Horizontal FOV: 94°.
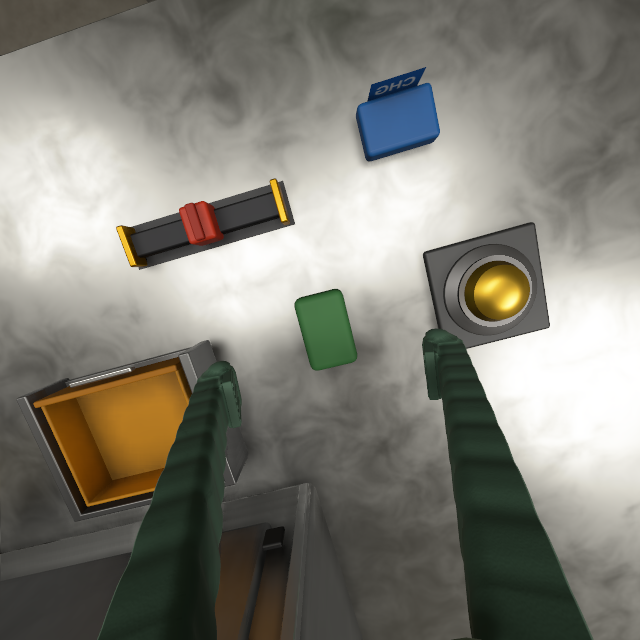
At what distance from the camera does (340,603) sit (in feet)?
1.118

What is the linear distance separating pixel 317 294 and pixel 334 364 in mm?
80

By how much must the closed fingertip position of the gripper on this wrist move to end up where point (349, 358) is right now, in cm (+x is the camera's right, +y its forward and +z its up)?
(2.5, 9.5, -0.4)

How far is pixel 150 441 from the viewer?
0.362m

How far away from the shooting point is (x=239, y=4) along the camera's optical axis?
29.2 centimetres

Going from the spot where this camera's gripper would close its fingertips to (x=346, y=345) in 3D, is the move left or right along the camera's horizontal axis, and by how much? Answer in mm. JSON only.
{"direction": "right", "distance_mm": 21}

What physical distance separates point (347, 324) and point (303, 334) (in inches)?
1.94

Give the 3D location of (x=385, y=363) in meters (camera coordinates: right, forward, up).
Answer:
(0.078, 0.353, -0.052)

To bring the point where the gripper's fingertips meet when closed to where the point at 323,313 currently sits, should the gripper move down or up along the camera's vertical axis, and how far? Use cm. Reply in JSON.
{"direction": "up", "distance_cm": 4.6}

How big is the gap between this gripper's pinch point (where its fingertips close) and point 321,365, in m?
0.098

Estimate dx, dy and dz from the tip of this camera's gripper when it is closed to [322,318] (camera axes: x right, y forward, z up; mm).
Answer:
(-5, 88, 40)

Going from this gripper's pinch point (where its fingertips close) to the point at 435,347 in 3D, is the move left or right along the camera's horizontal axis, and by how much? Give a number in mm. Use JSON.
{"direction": "right", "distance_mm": 68}

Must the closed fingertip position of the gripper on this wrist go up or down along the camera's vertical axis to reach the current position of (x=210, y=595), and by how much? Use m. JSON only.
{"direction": "down", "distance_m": 0.036}

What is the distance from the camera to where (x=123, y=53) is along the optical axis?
11.89 inches

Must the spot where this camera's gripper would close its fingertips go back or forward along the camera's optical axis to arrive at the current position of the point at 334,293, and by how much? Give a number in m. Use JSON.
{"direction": "forward", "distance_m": 0.084}

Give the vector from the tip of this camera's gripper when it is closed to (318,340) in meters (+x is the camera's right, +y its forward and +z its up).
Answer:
(-0.009, 0.093, 0.016)

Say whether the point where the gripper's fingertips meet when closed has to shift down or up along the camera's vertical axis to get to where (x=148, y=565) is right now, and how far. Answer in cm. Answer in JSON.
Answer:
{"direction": "down", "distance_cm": 2.2}

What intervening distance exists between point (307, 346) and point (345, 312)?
0.056 metres

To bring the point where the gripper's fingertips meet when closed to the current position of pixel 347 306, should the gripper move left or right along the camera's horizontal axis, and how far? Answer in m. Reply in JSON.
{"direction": "right", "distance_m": 0.024}

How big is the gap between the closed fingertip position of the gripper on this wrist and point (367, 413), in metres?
0.162
